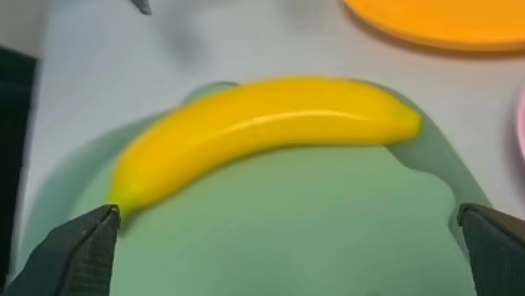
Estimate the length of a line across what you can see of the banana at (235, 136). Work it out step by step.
Actual size ≈ 14.1 cm
Edge pixels: (116, 169), (390, 94)
Size in the image = √((390 − 116)² + (169 − 94)²) = 284 px
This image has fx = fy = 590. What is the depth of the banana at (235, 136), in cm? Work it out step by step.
Distance from the camera = focal length × actual size ÷ size in the image = 590 × 14.1 ÷ 284 = 29.3 cm
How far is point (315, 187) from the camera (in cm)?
28.6
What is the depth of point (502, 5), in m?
0.357
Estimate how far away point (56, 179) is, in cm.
33.6
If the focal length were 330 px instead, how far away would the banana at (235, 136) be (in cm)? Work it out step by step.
Distance from the camera = focal length × actual size ÷ size in the image = 330 × 14.1 ÷ 284 = 16.4 cm
